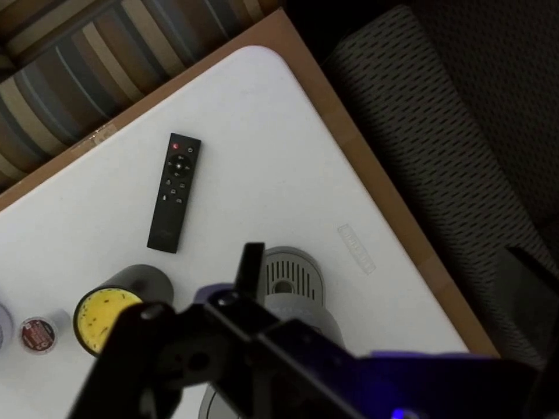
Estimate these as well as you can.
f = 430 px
From where the picture was taken, the spot at <82, 398> is about 8.3 centimeters away.
Looking through the camera, the spot at <57, 82> is about 61.1 centimeters away.
In camera coordinates, the spot at <237, 92> has a depth of 55.4 centimeters.
The spot at <144, 188> is at a depth of 57.2 centimeters.
The range from the camera to the spot at <319, 135> is 55.7 centimeters.
